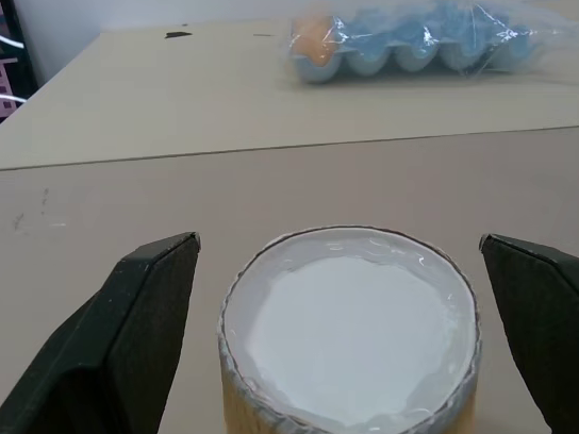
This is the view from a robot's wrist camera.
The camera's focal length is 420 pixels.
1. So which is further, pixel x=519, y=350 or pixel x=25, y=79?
pixel x=25, y=79
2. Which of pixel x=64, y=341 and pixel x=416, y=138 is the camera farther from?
pixel x=416, y=138
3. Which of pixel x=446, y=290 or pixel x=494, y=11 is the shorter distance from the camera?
pixel x=446, y=290
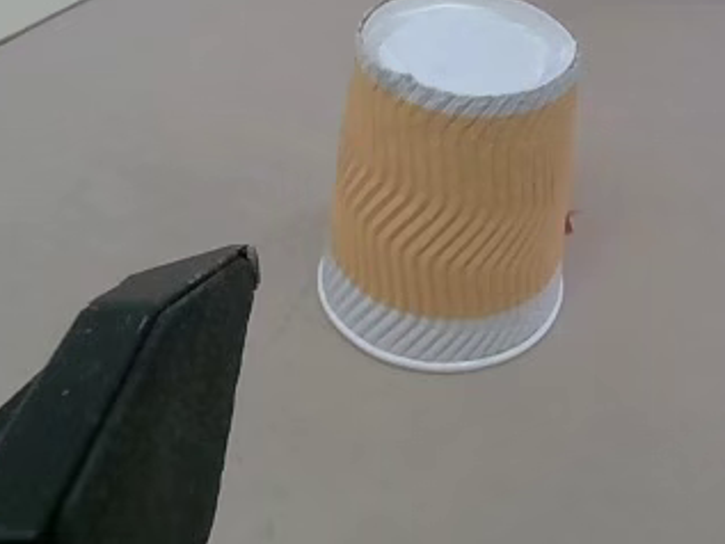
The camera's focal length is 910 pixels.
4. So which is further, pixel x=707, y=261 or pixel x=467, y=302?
pixel x=707, y=261
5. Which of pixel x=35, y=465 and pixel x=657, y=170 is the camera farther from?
pixel x=657, y=170
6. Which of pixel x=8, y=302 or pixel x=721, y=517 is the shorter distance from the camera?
pixel x=721, y=517
